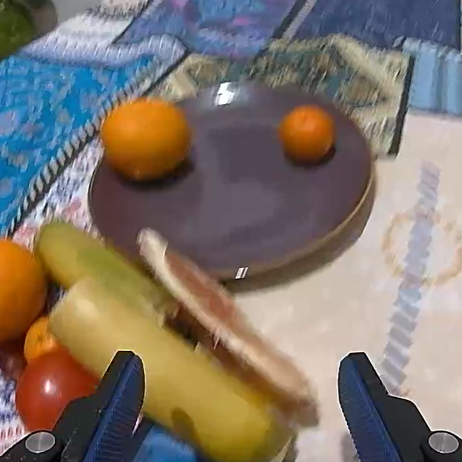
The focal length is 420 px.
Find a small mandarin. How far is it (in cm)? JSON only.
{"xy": [308, 132], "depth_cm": 25.9}
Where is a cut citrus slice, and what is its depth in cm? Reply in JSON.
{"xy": [231, 326], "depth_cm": 17.9}
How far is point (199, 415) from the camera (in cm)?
15.3
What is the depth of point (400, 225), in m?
0.242
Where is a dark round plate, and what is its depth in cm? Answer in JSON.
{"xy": [244, 205], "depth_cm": 26.3}
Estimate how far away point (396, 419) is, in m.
0.082
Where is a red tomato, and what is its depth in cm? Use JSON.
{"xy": [50, 388], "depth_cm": 15.9}
